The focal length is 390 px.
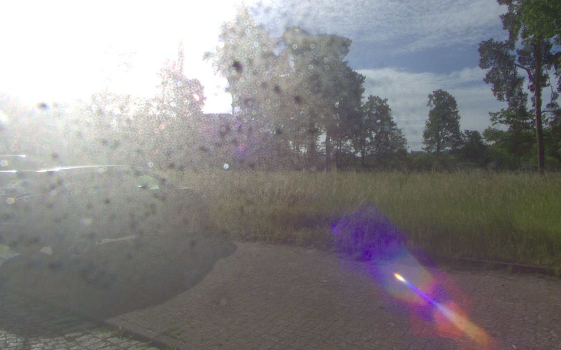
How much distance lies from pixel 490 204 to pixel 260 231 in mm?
4502

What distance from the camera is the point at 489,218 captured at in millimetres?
6736

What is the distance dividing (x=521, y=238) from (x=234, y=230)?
557cm

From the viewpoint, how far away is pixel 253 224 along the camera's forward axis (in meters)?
8.78

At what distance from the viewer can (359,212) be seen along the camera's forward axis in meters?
8.57

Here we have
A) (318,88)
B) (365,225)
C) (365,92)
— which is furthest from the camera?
(318,88)

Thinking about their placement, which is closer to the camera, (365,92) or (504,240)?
(504,240)

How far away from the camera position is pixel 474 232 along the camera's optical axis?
683 cm

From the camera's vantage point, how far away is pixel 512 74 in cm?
4137

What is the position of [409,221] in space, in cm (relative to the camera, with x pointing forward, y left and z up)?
(732, -242, -85)

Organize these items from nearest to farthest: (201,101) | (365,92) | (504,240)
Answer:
(504,240) → (365,92) → (201,101)

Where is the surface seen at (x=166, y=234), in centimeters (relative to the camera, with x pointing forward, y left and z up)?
(906, 266, -134)

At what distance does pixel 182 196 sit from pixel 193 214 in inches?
24.3

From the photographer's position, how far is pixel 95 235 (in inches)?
265

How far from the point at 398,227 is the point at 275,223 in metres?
2.80

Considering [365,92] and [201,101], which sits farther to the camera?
[201,101]

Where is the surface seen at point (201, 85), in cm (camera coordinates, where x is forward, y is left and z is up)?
(7175, 1470, 1610)

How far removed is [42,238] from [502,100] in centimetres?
4523

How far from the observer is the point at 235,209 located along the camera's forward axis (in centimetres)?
975

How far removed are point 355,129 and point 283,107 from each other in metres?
20.3

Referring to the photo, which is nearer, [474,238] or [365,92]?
[474,238]

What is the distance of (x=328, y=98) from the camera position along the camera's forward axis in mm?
51795

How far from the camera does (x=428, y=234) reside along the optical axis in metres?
7.05
